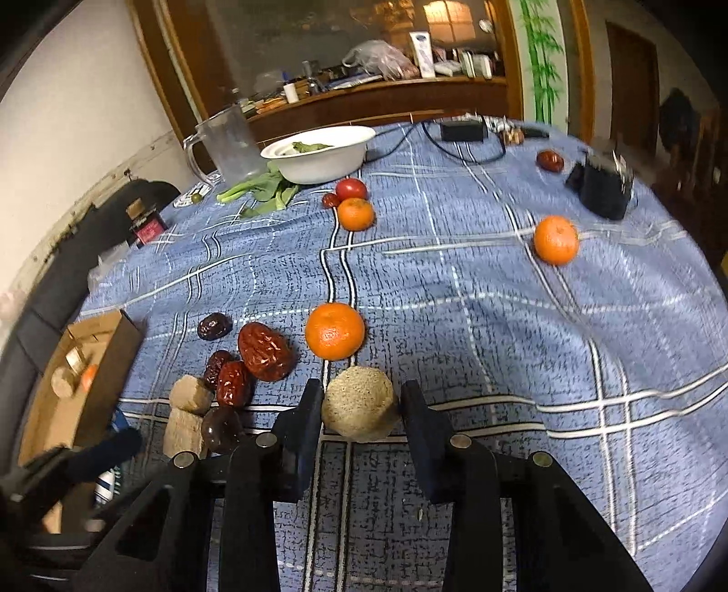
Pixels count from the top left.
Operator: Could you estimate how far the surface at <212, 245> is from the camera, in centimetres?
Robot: ~28.3 cm.
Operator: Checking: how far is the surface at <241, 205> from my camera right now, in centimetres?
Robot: ~35.5 cm.
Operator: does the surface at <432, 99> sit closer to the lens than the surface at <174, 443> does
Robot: No.
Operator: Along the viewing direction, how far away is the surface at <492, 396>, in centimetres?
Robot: ~11.8 cm.
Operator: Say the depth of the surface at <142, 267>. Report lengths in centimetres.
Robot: ~31.5 cm.
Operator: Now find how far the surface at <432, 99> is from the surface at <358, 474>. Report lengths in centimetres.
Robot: ~88.7 cm.
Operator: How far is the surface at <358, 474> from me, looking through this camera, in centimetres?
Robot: ~11.6 cm.
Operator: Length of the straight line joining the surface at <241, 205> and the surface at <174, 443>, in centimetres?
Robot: ~33.4 cm.
